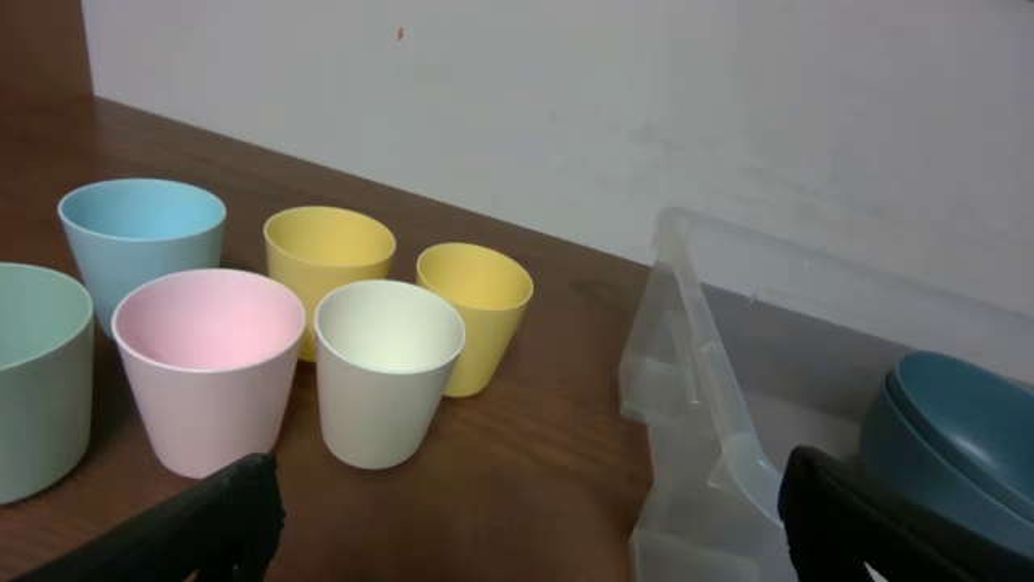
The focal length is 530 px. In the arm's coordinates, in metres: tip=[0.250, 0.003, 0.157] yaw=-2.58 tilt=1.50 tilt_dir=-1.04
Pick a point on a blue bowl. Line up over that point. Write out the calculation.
Blue bowl: pixel (902, 463)
Spot straight below the gripper: below the picture
Offset right in the picture ≈ 0.284 m
Offset up in the picture ≈ 0.162 m
Picture right, in the arm's axes = (cos(yaw), sin(yaw)) = (cos(-2.58), sin(-2.58)) = (-0.846, -0.533)
Picture up, in the arm's axes = (-sin(yaw), cos(yaw)) = (0.533, -0.846)
Move = offset right * picture right + offset up * picture up = 0.284 * (-0.846, -0.533) + 0.162 * (0.533, -0.846) = (-0.154, -0.288) m
Goal = tip + move = (0.250, 0.003) + (-0.154, -0.288) = (0.096, -0.285) m
Length of the move = sqrt((-0.154)^2 + (-0.288)^2) = 0.327 m
Lined up before the move (within 0.02 m)? 0.327 >= 0.02, so no
